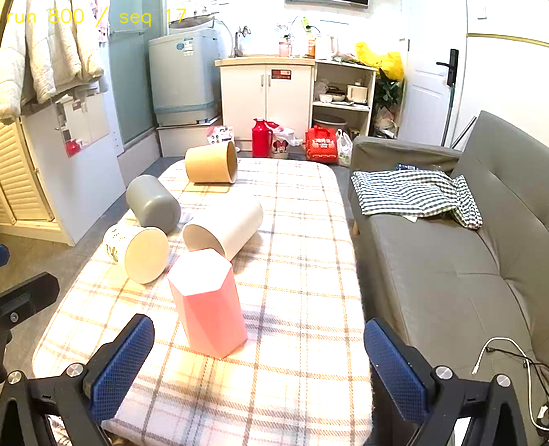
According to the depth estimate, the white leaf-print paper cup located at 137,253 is 26.6 cm from the camera.
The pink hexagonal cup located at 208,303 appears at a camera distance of 17.9 cm.
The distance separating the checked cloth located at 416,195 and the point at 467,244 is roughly 26.9 cm.
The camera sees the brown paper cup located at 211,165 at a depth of 45.6 cm.
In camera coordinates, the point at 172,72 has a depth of 158.4 cm.
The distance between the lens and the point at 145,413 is 16.0 cm.
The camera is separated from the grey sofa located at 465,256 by 63.8 cm.
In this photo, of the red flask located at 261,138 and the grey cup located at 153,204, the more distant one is the red flask.
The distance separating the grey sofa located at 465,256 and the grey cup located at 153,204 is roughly 85.6 cm.
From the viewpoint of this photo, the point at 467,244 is 68.3 cm away.
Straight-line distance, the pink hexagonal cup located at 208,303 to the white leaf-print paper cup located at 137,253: 14.5 cm.
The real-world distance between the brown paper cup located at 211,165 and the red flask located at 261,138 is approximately 130.0 cm.
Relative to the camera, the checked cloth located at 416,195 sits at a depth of 83.4 cm.
